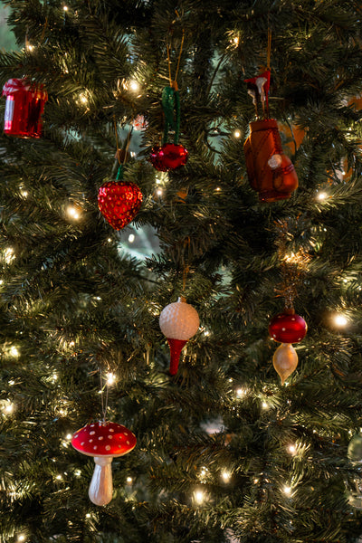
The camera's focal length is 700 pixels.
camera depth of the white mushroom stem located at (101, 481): 825 mm
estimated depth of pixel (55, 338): 792 mm
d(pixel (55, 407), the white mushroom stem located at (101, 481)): 113 mm
